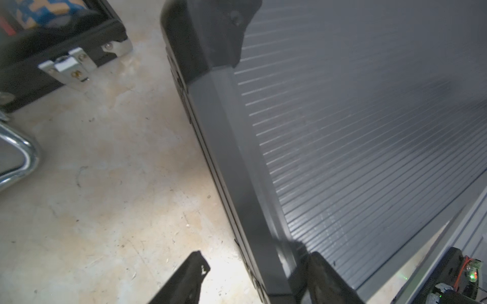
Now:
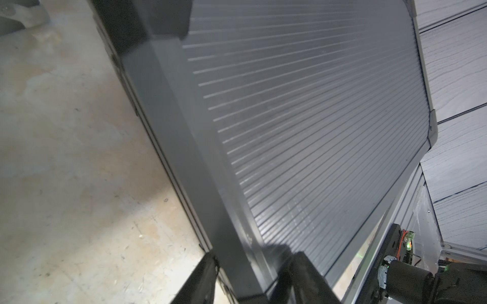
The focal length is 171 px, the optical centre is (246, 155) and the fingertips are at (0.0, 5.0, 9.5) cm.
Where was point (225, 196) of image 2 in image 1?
[262, 201]
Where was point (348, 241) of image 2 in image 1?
[386, 259]
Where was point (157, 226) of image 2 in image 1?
[200, 218]
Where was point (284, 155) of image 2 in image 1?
[321, 167]
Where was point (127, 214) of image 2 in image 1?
[178, 205]
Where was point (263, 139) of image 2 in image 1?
[300, 151]
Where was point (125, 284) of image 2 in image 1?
[174, 263]
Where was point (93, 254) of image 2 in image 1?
[153, 235]
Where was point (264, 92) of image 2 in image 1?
[304, 107]
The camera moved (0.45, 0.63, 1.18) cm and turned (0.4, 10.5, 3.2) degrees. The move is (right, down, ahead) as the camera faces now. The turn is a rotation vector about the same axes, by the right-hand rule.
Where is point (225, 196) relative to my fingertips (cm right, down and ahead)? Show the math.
Match in image 1: (262, 201)
Lens distortion: small
Without the rotation = (262, 201) rotated by (-0.4, -10.5, -3.2) degrees = (233, 202)
Disparity in x = 233 − 225 = 8 px, too small to triangulate
Estimated depth ≈ 6.5 cm
Right of the camera = (x − centre x) × depth / focal length = (225 − 246) × 6.5 / 171 = -0.8 cm
Down from the camera = (y − centre y) × depth / focal length = (196 − 155) × 6.5 / 171 = 1.6 cm
From the fingertips = (right, down, depth) − fingertips = (-0.8, 1.6, 6.5) − (0.0, 5.0, 9.5) = (-0.8, -3.4, -3.0) cm
Between the fingers? no
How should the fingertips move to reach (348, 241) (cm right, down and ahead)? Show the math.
Match in image 1: (386, 259)
Lens distortion: small
Without the rotation = (386, 259) rotated by (-0.4, -10.5, -3.2) degrees = (345, 242)
Disparity in x = 345 − 348 = -3 px, too small to triangulate
Estimated depth ≈ 10.9 cm
Right of the camera ≈ 6.5 cm
Down from the camera ≈ 5.1 cm
From the fingertips = (right, down, depth) − fingertips = (6.5, 5.1, 10.9) − (0.0, 5.0, 9.5) = (6.5, 0.1, 1.4) cm
Between the fingers? no
